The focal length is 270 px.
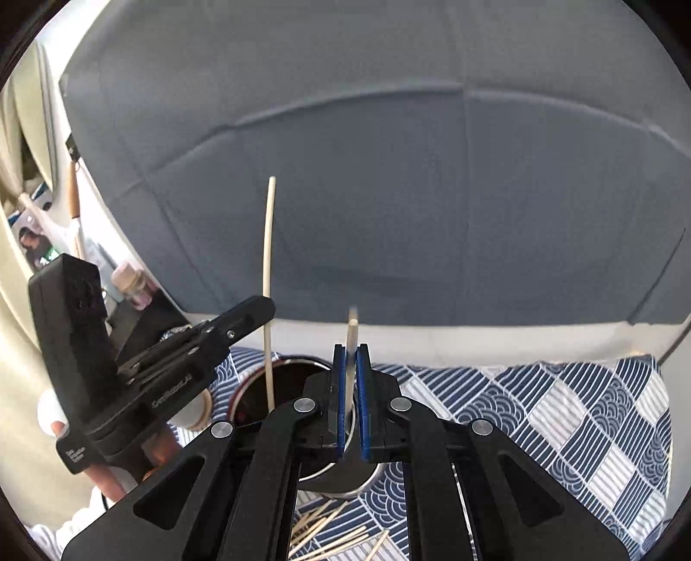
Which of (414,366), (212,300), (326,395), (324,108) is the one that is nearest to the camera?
(326,395)

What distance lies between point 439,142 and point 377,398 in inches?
7.67

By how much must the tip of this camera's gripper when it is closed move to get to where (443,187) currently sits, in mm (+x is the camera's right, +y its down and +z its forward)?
(87, -124, 83)

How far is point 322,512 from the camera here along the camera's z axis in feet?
0.738

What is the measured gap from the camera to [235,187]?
0.260 m

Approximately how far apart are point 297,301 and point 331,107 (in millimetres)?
275

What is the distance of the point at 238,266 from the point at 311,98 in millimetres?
256

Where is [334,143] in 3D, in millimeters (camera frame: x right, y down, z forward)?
(-8, -123, 205)

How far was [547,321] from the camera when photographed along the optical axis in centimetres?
30.1

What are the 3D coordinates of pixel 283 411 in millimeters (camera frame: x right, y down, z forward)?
(-19, 38, 74)

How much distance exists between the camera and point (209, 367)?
11.8 cm

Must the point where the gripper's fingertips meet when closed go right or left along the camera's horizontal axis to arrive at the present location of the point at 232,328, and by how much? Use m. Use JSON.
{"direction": "left", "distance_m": 0.069}

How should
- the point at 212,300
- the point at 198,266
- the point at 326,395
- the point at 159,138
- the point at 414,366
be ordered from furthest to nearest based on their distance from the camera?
the point at 212,300
the point at 198,266
the point at 414,366
the point at 159,138
the point at 326,395

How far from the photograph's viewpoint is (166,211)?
0.311m

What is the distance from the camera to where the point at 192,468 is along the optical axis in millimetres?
51

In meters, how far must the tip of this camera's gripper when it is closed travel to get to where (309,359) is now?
0.083

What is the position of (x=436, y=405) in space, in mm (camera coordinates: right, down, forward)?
(115, 147, 293)

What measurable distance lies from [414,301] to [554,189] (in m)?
0.218

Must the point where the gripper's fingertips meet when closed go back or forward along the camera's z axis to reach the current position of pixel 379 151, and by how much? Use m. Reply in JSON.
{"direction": "forward", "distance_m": 0.073}

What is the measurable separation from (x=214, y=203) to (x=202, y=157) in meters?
0.061

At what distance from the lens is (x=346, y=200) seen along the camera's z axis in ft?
0.808

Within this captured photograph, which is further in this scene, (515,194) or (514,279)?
(514,279)

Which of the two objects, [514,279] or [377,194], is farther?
[514,279]

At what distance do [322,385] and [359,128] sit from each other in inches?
7.63

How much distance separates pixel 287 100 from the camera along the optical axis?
181mm

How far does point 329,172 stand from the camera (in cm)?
22.7

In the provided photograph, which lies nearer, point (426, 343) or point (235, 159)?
point (235, 159)
